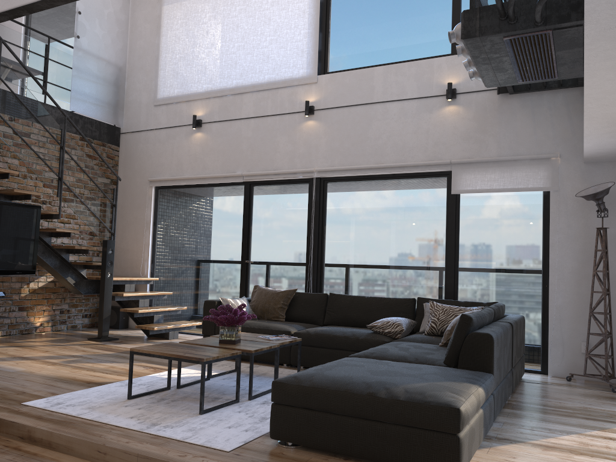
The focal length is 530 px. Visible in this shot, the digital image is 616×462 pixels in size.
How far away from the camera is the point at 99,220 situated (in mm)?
6433

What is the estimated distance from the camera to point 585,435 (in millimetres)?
3220

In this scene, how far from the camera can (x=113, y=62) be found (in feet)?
25.5

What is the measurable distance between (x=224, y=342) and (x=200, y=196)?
12.0 feet

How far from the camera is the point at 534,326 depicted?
208 inches

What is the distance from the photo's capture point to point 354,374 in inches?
113

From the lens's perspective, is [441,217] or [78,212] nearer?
[441,217]

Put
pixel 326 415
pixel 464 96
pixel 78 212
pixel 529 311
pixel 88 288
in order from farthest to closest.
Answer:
pixel 88 288, pixel 78 212, pixel 464 96, pixel 529 311, pixel 326 415

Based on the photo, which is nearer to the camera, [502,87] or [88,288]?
[502,87]

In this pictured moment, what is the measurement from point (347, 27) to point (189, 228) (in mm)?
3316

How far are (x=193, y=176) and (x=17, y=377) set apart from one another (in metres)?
3.66

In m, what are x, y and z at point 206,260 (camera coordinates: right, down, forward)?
(-1.37, 0.28, 7.18)

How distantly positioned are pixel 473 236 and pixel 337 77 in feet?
8.14

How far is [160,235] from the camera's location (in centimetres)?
758

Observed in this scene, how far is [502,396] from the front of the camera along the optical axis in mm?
3625

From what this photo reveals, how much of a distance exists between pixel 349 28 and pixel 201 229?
320 centimetres

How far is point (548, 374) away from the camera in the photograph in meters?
5.13

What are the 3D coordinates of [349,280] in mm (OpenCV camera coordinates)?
(481, 477, 6229)

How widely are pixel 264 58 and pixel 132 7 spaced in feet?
8.81

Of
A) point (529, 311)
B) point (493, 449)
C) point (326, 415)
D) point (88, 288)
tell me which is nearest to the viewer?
point (326, 415)

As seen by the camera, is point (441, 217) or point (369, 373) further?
point (441, 217)

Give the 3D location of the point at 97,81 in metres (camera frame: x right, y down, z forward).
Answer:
(-2.97, -2.22, 7.52)

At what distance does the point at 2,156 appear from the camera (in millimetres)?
6373
